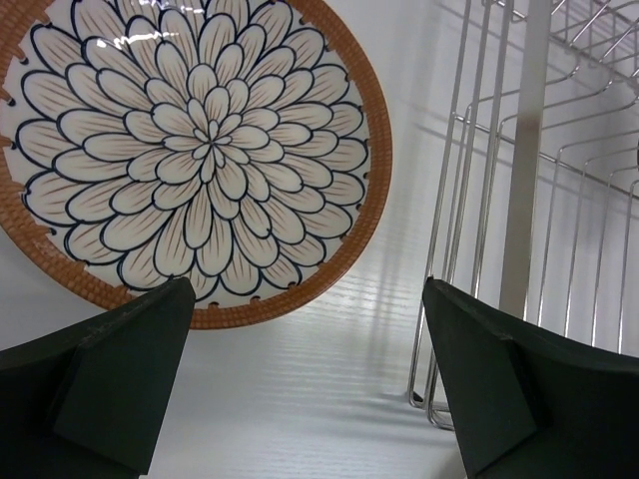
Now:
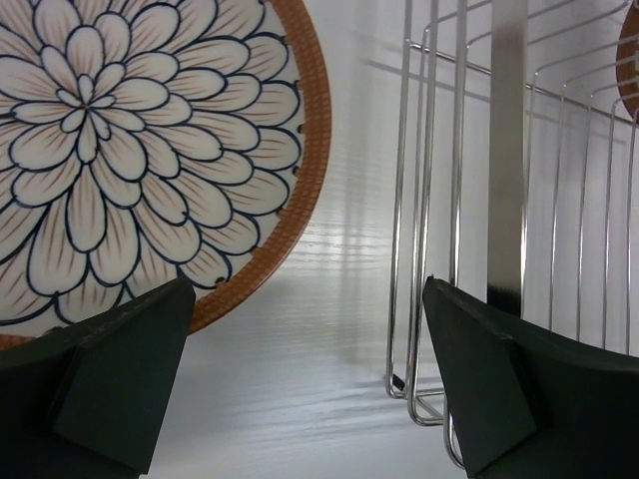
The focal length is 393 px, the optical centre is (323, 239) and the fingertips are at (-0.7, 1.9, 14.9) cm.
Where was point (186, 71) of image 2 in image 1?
[284, 123]
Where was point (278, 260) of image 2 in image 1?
[339, 274]
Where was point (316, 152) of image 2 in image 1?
[376, 194]
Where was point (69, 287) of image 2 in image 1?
[180, 273]
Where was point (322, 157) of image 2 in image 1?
[382, 198]
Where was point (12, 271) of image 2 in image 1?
[144, 254]
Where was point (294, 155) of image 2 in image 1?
[358, 195]
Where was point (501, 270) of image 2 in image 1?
[510, 302]
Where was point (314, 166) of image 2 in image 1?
[374, 205]
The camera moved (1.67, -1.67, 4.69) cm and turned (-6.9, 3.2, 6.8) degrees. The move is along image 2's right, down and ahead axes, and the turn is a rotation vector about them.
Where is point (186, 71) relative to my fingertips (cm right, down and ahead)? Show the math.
In image 1: (284, 123)
Lens distortion: small
With the camera's turn undone = (284, 123) rotated by (6.9, -3.2, -6.8) degrees = (242, 75)
Shift in x = 242 - 186 = 56 px
Pixels from centre = 242 - 323 = -81 px
Depth = (focal length · move right - pixels from centre · move ahead) / shift = (393 · 1.67 - (-81) · 4.69) / 56 = (656.31 - (-379.89)) / 56 = 1036.2 / 56 = 18.5 cm
Right of the camera ≈ -6.6 cm
Down from the camera ≈ -8.1 cm
From the fingertips = (right, down, depth) - fingertips = (-6.6, -8.1, 18.5) - (-0.7, 1.9, 14.9) = (-5.9, -10.0, 3.6) cm
Is that point where the fingertips would close? no
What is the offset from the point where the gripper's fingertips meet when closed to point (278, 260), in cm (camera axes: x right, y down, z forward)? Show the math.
In image 1: (339, 274)
Lens distortion: small
With the camera's turn undone = (339, 274) rotated by (6.9, -3.2, -6.8) degrees = (318, 226)
Shift in x = 318 - 278 = 40 px
Pixels from centre = 318 - 323 = -5 px
Depth = (focal length · move right - pixels from centre · move ahead) / shift = (393 · 1.67 - (-5) · 4.69) / 40 = (656.31 - (-23.45)) / 40 = 679.76 / 40 = 17.0 cm
Right of the camera = (x - centre x) · depth / focal length = (278 - 323) · 17.0 / 393 = -1.9 cm
Down from the camera = (y - centre y) · depth / focal length = (260 - 239) · 17.0 / 393 = 0.9 cm
From the fingertips = (right, down, depth) - fingertips = (-1.9, 0.9, 17.0) - (-0.7, 1.9, 14.9) = (-1.2, -1.0, 2.1) cm
Is that point where the fingertips would close? no
